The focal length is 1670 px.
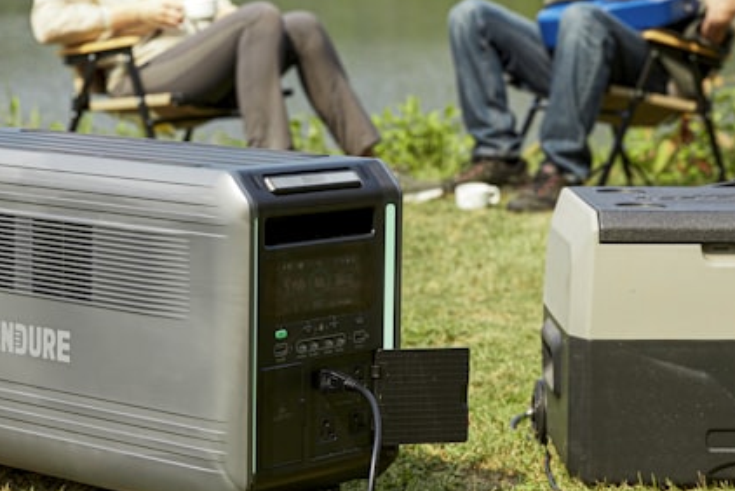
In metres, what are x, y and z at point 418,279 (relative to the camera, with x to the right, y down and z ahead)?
(0.12, 0.08, 4.04)

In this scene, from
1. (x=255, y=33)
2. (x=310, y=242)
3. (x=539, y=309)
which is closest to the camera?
(x=310, y=242)

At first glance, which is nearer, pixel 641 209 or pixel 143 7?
pixel 641 209

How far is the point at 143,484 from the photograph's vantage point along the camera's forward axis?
7.37 feet

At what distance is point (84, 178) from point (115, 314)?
0.18 meters

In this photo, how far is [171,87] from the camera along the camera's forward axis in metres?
4.76

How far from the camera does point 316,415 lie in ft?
7.24

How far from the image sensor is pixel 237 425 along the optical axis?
6.98ft

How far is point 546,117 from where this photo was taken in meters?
4.91

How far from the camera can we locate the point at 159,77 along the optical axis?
4.77 m

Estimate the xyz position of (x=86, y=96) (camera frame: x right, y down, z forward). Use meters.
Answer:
(-0.82, -0.43, 4.87)

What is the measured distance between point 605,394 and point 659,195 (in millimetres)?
341

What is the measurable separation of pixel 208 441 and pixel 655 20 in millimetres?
3084

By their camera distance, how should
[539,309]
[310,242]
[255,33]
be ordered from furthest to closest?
[255,33], [539,309], [310,242]

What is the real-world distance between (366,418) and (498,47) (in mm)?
3069

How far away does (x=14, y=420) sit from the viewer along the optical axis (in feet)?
7.77

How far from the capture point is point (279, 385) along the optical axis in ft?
7.05

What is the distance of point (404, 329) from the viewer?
3.51 m

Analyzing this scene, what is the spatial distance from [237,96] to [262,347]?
272 cm

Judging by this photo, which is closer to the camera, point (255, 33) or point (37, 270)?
point (37, 270)

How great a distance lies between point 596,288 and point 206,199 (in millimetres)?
660

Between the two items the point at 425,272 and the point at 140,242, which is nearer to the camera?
the point at 140,242

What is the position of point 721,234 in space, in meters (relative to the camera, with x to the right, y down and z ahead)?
(0.52, -0.02, 2.44)
